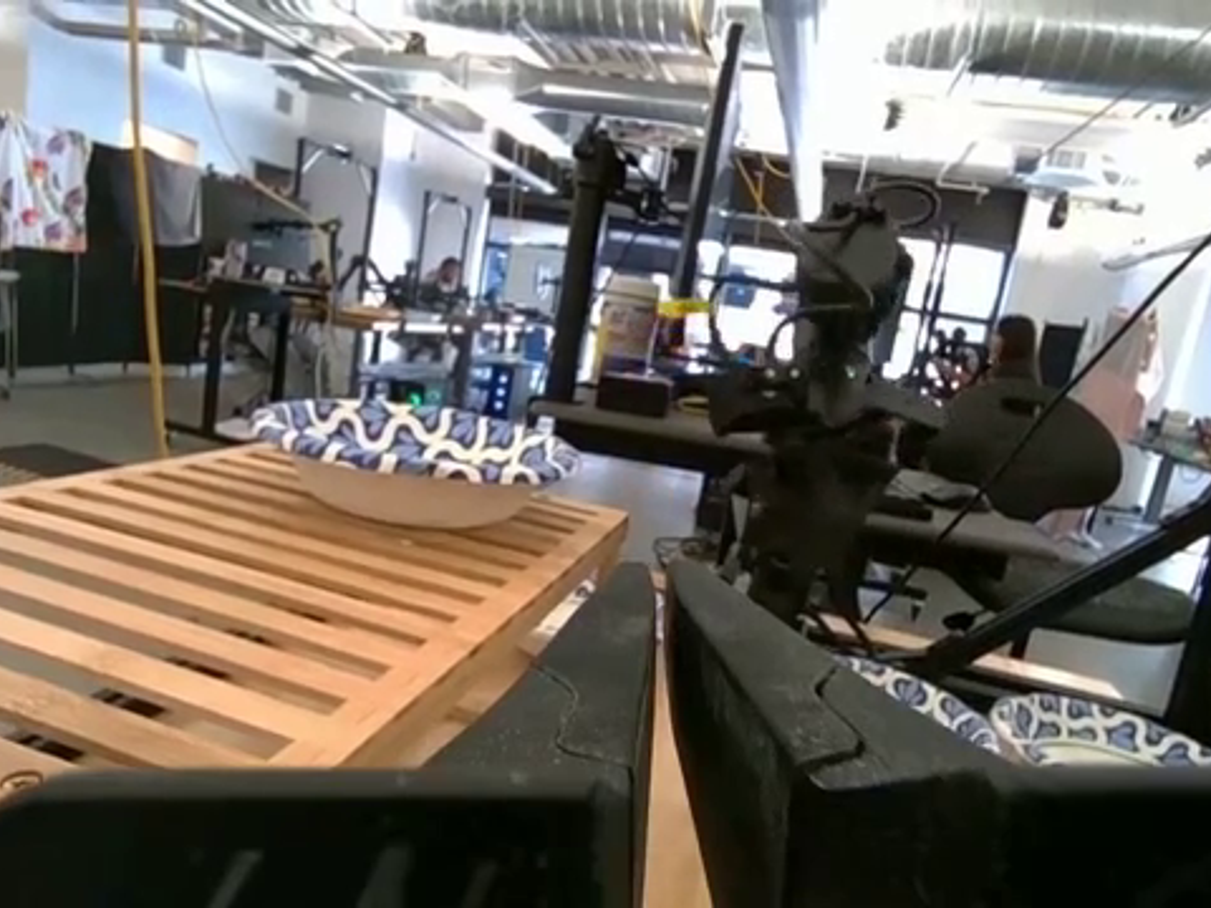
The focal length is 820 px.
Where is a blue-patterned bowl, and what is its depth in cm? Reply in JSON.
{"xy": [1068, 730], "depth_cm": 65.7}
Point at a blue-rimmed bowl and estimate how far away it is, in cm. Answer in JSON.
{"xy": [404, 465], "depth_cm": 38.6}
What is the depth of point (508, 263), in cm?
469.3
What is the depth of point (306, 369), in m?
3.825
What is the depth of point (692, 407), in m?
1.321
